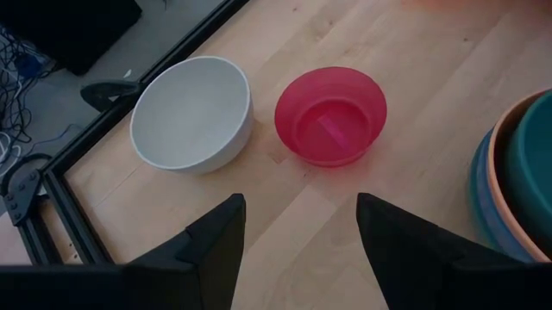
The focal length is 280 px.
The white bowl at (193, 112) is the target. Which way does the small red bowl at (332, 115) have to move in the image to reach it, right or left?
left
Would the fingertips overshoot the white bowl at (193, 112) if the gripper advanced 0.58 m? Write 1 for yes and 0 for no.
1
